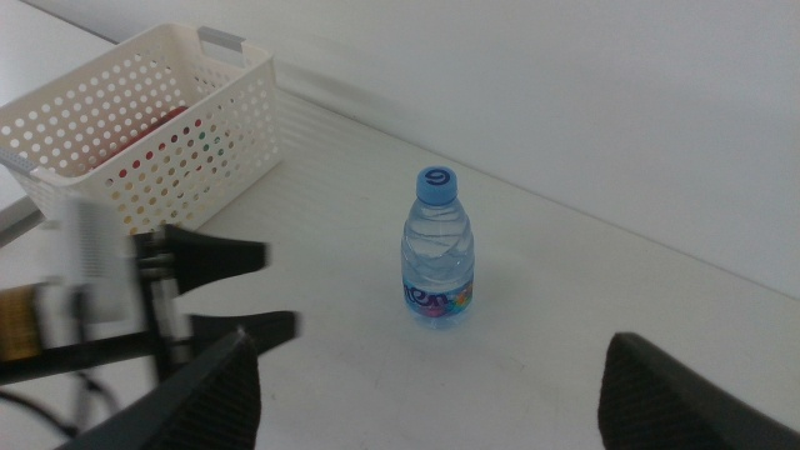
gripper aperture needed for the bottle? Answer: About 61 millimeters.
Find the distance between the bottle and the camera. Answer: About 458 millimeters.
